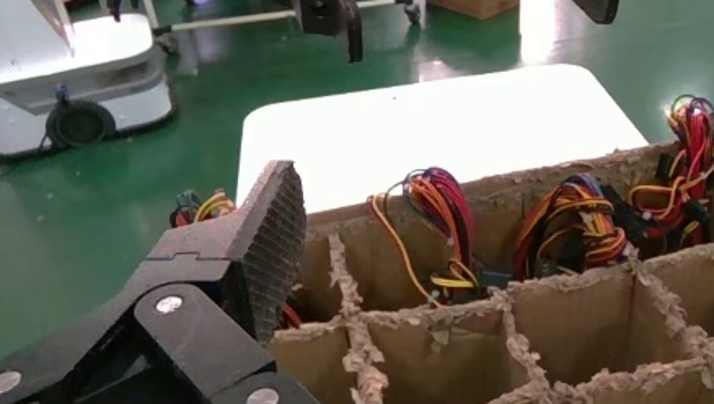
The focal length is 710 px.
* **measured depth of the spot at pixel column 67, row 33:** 2.438 meters
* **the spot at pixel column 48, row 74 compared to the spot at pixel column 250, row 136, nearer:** the spot at pixel column 250, row 136
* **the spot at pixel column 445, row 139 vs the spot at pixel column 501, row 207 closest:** the spot at pixel column 501, row 207
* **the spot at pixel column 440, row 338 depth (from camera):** 0.433 meters
